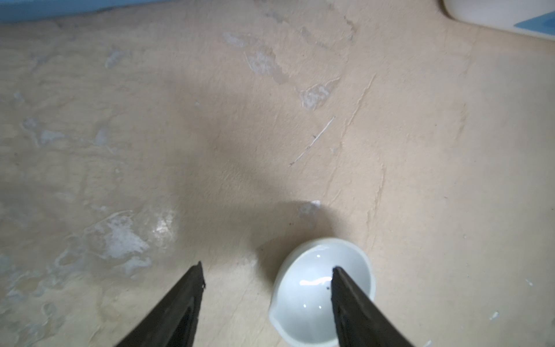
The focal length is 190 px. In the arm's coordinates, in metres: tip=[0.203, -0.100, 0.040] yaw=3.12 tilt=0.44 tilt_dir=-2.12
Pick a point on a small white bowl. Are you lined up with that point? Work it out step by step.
Small white bowl: at (312, 288)
Spot straight below the gripper: (254, 249)
Error right in the picture ≈ 0.036 m
Error up in the picture ≈ -0.024 m
Picture right, in the arm's axes = (cos(yaw), sin(yaw)) = (cos(3.12), sin(3.12)) = (-1.000, 0.022)
Picture up, in the arm's axes = (-sin(yaw), cos(yaw)) = (-0.022, -1.000)
Move = error right · picture right + error up · picture up = 0.036 · (-1.000, 0.022) + (-0.024) · (-0.022, -1.000) = (-0.035, 0.025) m
Target = tip + move = (0.203, -0.100) + (-0.035, 0.025) = (0.168, -0.075) m
Length of the move = √((-0.035)² + 0.025²) = 0.043 m
Lined up (within 0.02 m)? 0.043 ≥ 0.02, so no
